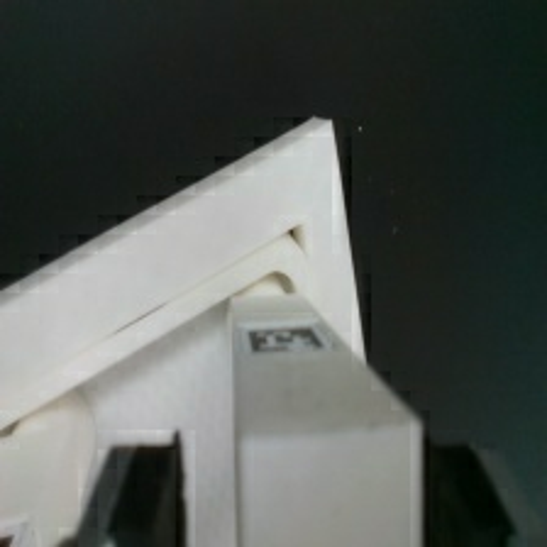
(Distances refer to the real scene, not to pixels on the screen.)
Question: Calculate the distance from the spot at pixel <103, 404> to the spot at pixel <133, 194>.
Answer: Around 0.061 m, point to point.

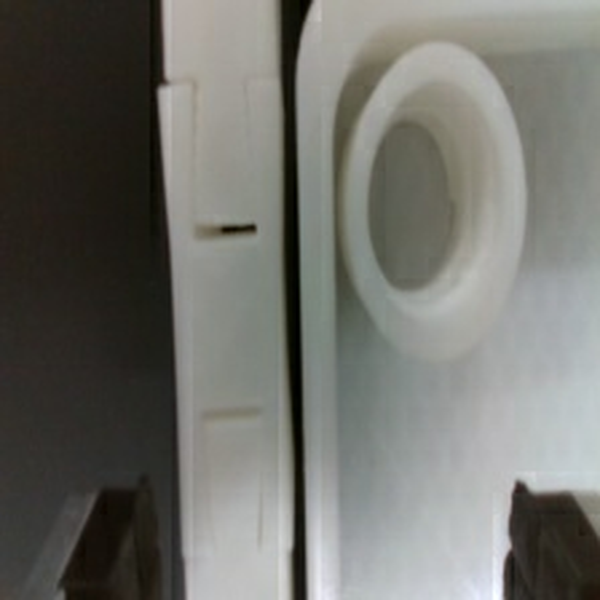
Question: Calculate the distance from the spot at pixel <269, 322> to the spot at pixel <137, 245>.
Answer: Around 0.048 m, point to point.

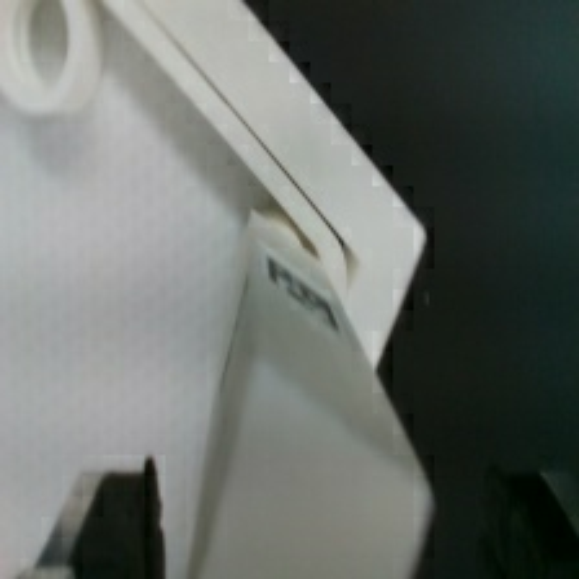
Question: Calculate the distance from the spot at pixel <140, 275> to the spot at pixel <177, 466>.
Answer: Around 0.054 m, point to point.

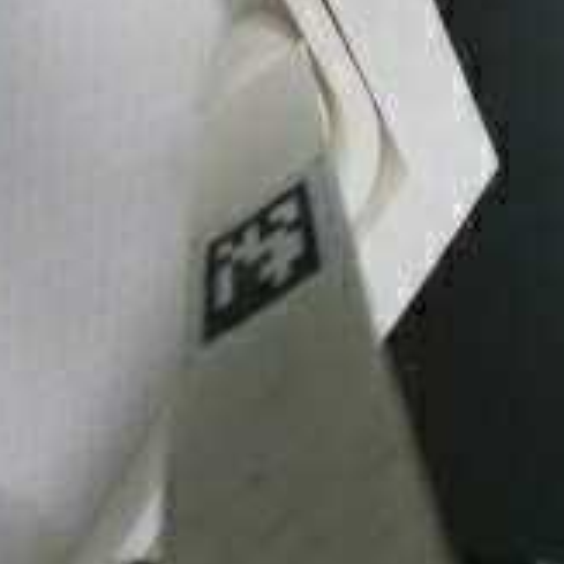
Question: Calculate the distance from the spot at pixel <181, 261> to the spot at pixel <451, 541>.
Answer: Around 0.139 m, point to point.

